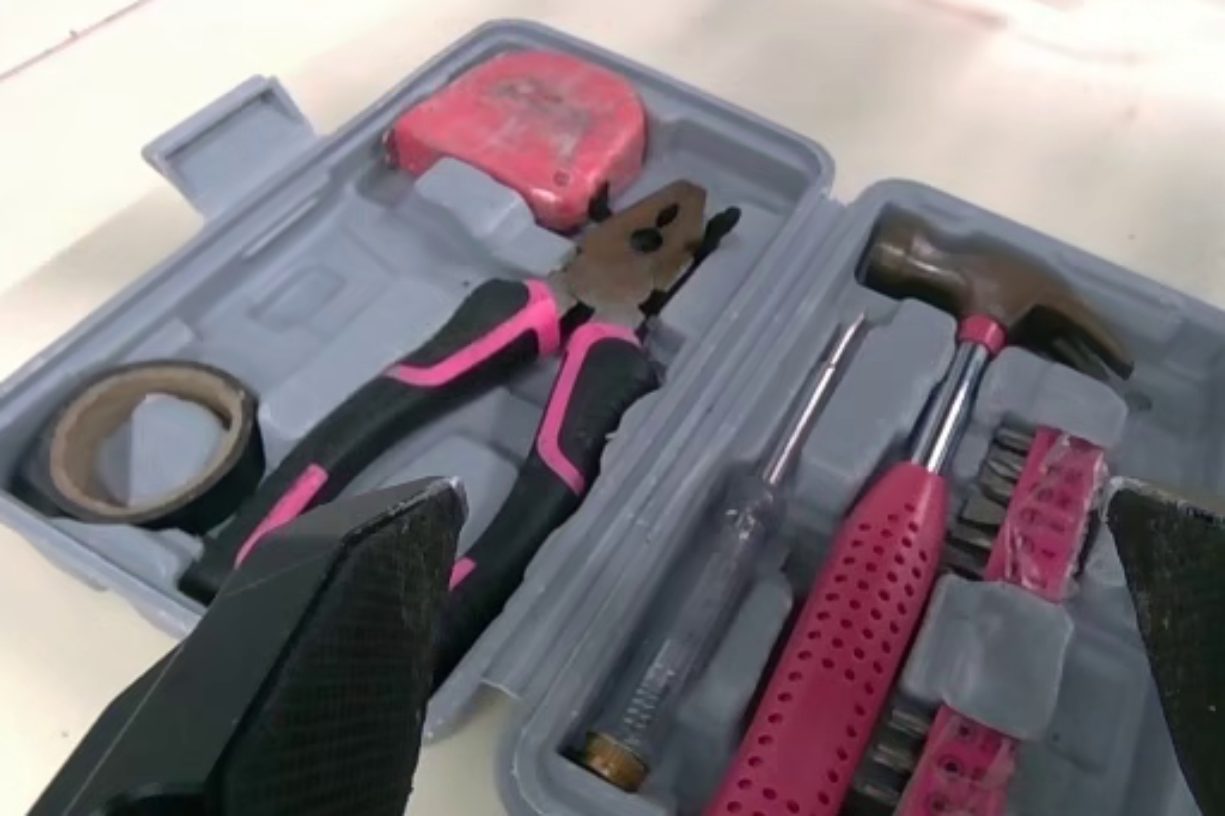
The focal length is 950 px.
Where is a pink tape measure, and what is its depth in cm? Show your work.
Pixel: (517, 113)
Edges: (434, 93), (637, 171)
Apparent span = √((637 − 434)² + (171 − 93)²) = 217 px
Real span ≈ 6.0 cm
Depth = focal length × real span ÷ apparent span = 950 × 6.0 ÷ 217 = 26.3 cm
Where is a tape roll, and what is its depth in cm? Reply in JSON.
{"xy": [149, 441], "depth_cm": 19.8}
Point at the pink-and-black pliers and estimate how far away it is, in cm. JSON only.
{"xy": [532, 355], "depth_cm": 22.2}
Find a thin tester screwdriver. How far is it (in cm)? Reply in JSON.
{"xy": [738, 556], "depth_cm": 19.7}
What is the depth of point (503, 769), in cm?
16.1
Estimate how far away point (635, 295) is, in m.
0.231
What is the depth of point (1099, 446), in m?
0.221
